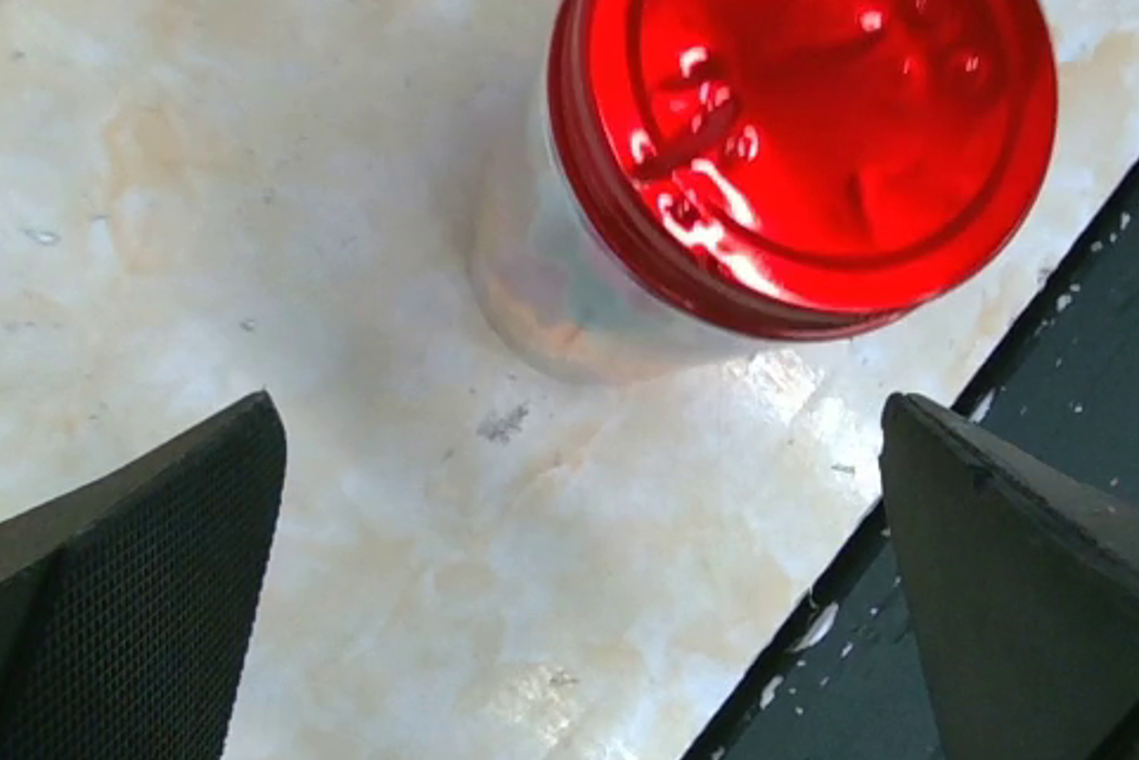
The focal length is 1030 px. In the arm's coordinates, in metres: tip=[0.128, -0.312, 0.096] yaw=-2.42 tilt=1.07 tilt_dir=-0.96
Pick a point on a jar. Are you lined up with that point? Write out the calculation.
Jar: at (763, 176)
Where the gripper would land if lowered vertically: (510, 445)
Offset right in the image ≈ 0.013 m
Offset up in the image ≈ 0.026 m
Image right, in the arm's axes = (cos(yaw), sin(yaw)) = (cos(-2.42), sin(-2.42)) = (-0.751, -0.661)
Image up, in the arm's axes = (-sin(yaw), cos(yaw)) = (0.661, -0.751)
Move = offset right × image right + offset up × image up = 0.013 × (-0.751, -0.661) + 0.026 × (0.661, -0.751) = (0.007, -0.028) m
Goal = tip + move = (0.128, -0.312) + (0.007, -0.028) = (0.135, -0.340) m
Length of the move = √(0.007² + (-0.028)²) = 0.029 m
Lined up (within 0.02 m)? 0.029 ≥ 0.02, so no
